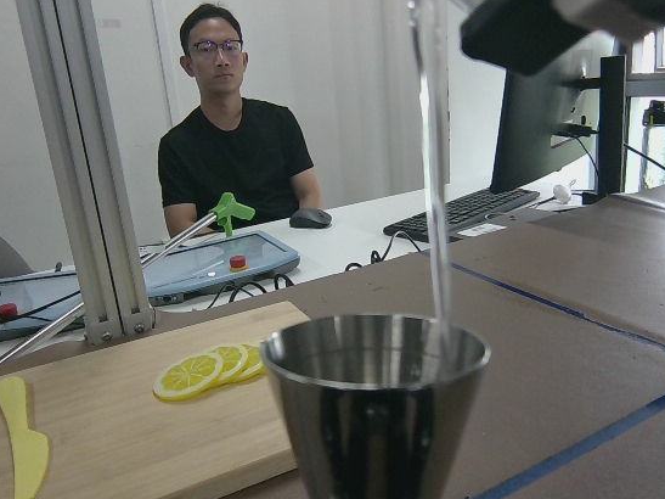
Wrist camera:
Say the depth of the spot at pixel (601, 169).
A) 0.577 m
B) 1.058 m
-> B
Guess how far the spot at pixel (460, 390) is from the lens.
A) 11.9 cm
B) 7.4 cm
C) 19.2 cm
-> A
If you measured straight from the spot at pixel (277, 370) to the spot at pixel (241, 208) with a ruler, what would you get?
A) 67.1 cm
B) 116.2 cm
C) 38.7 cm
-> B
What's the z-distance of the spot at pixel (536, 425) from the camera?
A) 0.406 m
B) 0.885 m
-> A
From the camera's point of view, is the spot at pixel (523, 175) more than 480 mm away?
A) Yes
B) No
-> A
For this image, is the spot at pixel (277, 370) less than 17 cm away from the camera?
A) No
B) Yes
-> B
